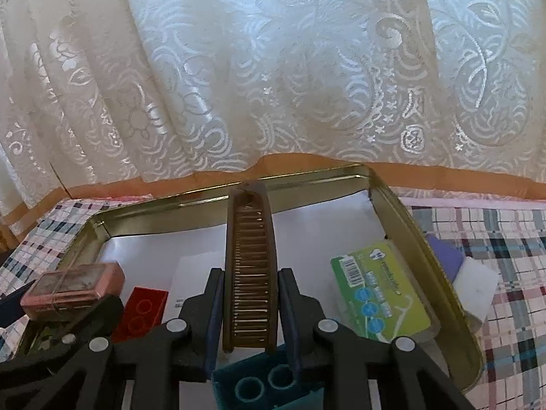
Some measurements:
<question>Slicing the image top to bottom at a point between the green packet near [381, 290] and the teal brick near [267, 395], would the green packet near [381, 290] be in the left or right half?</question>
<answer>Right</answer>
<question>Which direction, as seen by the camera, would carry the long brown comb-like bar toward the green packet near [381, 290] rather than away from it: left or right?</question>
<answer>Right</answer>
<question>If the purple-and-white eraser-like block near [465, 277] is towed to the left on screen, is it being pulled toward the long brown comb-like bar?</question>
<answer>Yes</answer>
<question>Does the green packet near [381, 290] fall short of being as far from the camera as the teal brick near [267, 395]?</question>
<answer>No</answer>
<question>After applying np.flipud to the image, which would appear higher, the purple-and-white eraser-like block near [465, 277] or the teal brick near [267, 395]?</question>
<answer>The teal brick</answer>
